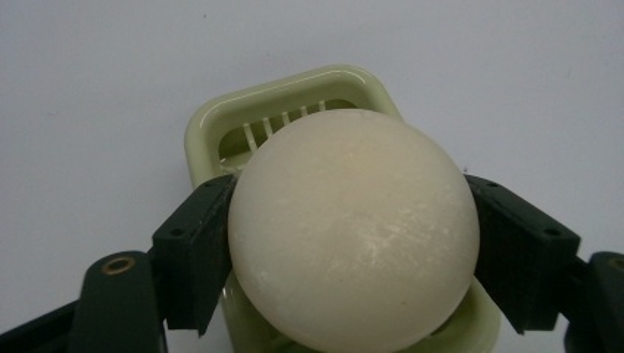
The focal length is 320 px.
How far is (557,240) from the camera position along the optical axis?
0.064 metres

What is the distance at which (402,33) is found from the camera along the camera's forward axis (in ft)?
0.624

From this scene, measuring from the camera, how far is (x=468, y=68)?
7.09 inches

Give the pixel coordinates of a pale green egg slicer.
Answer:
(295, 111)

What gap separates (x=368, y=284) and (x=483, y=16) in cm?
20.0

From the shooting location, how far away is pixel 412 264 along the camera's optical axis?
7.0cm

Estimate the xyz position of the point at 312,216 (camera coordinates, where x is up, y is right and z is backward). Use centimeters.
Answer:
(-0.9, 0.0, -7.3)

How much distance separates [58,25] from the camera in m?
0.190

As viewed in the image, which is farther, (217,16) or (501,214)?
(217,16)

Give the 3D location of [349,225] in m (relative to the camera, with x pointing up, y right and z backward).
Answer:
(-0.011, 0.008, -0.072)

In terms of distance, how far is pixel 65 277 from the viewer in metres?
0.135

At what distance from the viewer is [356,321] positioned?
0.067 metres

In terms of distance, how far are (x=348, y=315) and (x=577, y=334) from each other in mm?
46

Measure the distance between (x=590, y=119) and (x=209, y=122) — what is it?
193mm

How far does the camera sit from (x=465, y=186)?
8.2 centimetres

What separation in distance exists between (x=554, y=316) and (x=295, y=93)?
4.42 inches

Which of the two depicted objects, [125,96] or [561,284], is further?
[125,96]

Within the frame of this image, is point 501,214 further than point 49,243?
No
